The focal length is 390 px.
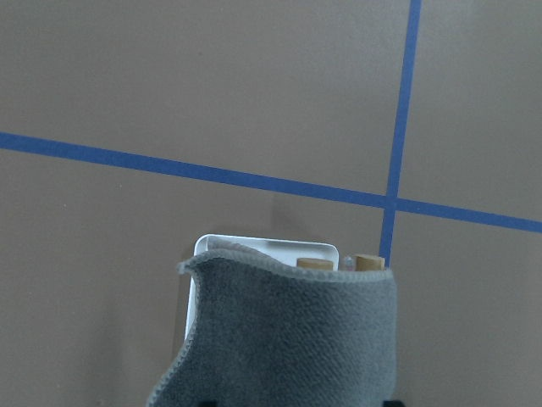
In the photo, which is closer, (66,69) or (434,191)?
(66,69)

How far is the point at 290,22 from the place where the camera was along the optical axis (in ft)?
0.954

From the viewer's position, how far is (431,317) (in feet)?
1.059

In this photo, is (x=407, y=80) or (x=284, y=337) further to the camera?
(x=407, y=80)

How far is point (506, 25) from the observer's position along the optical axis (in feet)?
1.132

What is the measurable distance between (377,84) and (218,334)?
0.226 m

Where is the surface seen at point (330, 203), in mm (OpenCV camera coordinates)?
(45, -1, 299)

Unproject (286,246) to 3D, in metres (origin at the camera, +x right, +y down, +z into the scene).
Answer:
(0.011, 0.030, 0.288)

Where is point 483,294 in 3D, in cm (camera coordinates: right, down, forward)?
(18.1, 7.6, 33.7)

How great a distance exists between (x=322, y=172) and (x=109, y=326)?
0.597ft

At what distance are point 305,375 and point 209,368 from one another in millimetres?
54

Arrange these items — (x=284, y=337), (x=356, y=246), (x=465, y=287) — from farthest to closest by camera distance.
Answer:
(x=465, y=287)
(x=356, y=246)
(x=284, y=337)

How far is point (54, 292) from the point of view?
0.248 metres

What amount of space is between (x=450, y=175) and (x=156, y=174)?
0.771ft

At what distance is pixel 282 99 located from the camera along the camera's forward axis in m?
0.289

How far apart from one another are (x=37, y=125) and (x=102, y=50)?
0.064 metres

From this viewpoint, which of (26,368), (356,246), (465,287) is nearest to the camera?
(26,368)

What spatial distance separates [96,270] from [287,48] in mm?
203

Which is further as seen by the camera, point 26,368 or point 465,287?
point 465,287

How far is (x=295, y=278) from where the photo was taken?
161 millimetres

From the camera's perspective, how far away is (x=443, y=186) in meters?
0.326

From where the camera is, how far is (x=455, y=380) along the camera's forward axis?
329 mm

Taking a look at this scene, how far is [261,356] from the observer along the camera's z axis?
0.169m
